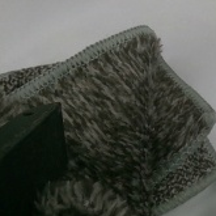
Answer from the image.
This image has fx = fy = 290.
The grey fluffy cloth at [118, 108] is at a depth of 13.4 cm.
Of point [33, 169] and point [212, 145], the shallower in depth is point [33, 169].
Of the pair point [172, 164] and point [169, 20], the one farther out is point [169, 20].
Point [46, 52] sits 17.7 cm from the camera.
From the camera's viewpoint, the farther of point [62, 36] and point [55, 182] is point [62, 36].
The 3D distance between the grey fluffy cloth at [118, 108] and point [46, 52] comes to 6.7 cm.
